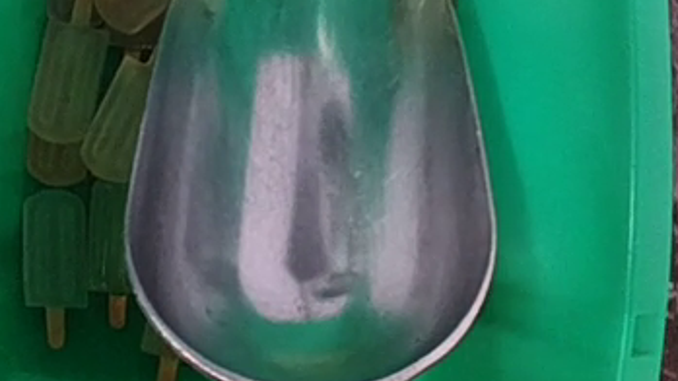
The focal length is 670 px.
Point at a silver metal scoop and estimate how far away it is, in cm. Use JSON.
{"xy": [311, 224], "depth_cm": 10.7}
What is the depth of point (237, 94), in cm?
11.6
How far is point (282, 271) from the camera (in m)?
0.103
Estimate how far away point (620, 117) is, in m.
0.102
